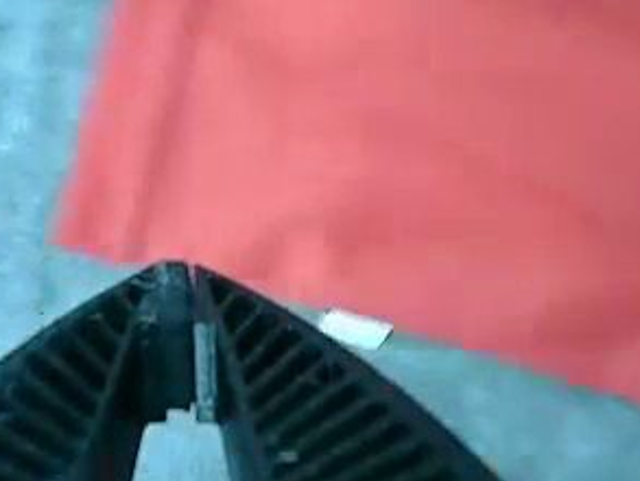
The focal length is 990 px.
Input: Find the depth of the spot at pixel (x=256, y=16). Give it in centimetres. Roughly is fine. Number only.
Output: 21
Input: Find the real distance, not the image one, between the spot at pixel (x=394, y=119) and the spot at pixel (x=116, y=81). Give it in centimetres. Roughly is fine. Number only.
Output: 6
Input: Report the depth value at the spot at pixel (x=136, y=14). Give it in centimetres. Roughly is fine. Number only.
Output: 21
Input: How far is the spot at pixel (x=606, y=66) located from the spot at pixel (x=136, y=14)? Give it in centimetres. Roughly is fine. Number only.
Output: 10
Input: Find the depth of the spot at pixel (x=394, y=119). Give it in centimetres. Roughly is fine. Number only.
Output: 22
Input: In this picture, how far from the camera is the spot at pixel (x=606, y=66)? Give it in centimetres. Roughly is fine. Number only.
Output: 22
